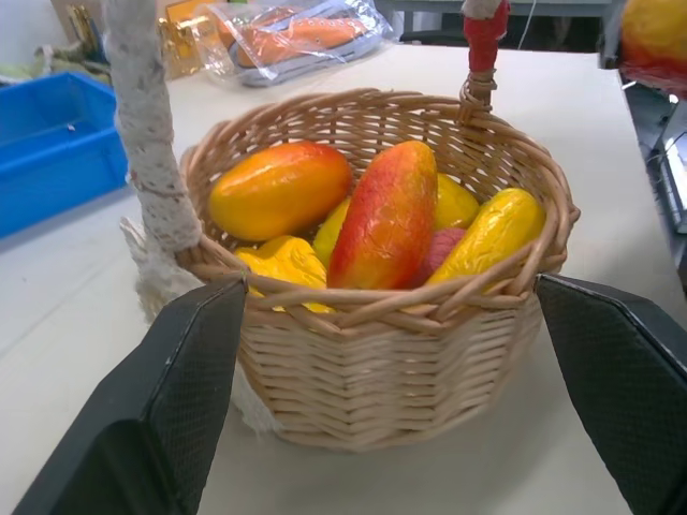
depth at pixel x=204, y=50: 67.6 centimetres
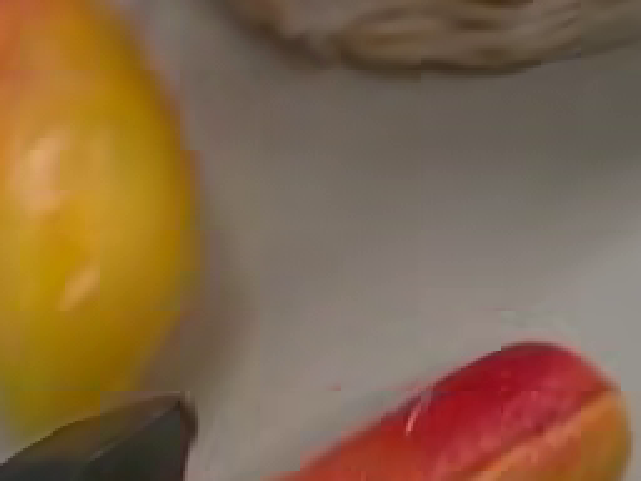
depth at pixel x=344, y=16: 23.1 centimetres
